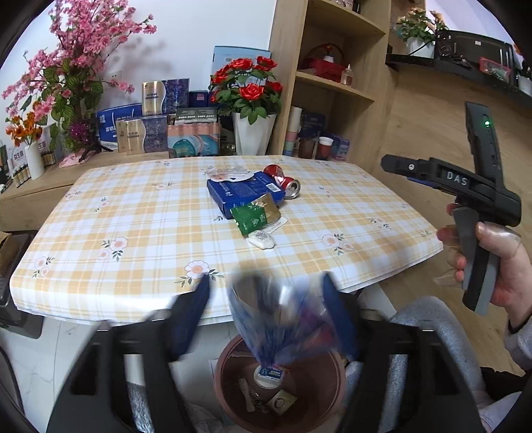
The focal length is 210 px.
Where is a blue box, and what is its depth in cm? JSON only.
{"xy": [228, 194], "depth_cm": 41.9}
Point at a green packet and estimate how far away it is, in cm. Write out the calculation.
Location: (250, 217)
Endpoints: (244, 204), (257, 229)
Apparent span = sqrt((257 - 244)**2 + (229 - 204)**2) = 28 px
Physical span ~ 5.2 cm
Distance = focal length * physical span / apparent span = 210 * 5.2 / 28 = 39.0 cm
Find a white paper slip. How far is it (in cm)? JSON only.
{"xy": [270, 227], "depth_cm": 41.4}
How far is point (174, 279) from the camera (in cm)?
28.0
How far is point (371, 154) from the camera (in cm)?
88.4
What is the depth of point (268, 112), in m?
0.71
